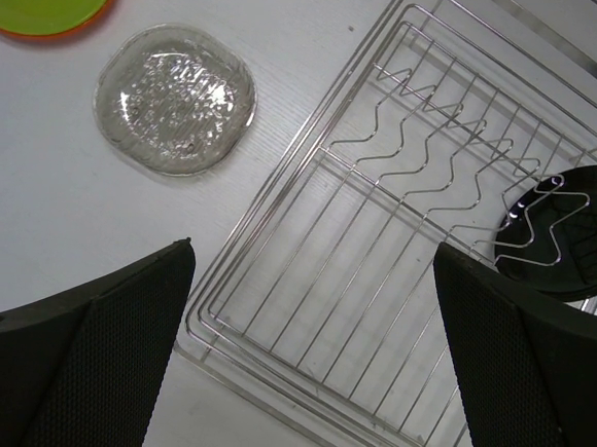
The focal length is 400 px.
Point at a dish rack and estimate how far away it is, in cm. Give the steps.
Pixel: (314, 318)
Edges: (288, 424), (558, 35)
Size in pixels = √((558 - 288)² + (424 - 35)²) = 474 px
True size ≈ 46.0 cm
Distance from the camera = focal length · true size / size in pixels = 400 · 46.0 / 474 = 38.8 cm
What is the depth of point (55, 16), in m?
0.397
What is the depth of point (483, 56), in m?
0.467
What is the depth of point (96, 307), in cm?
8.7
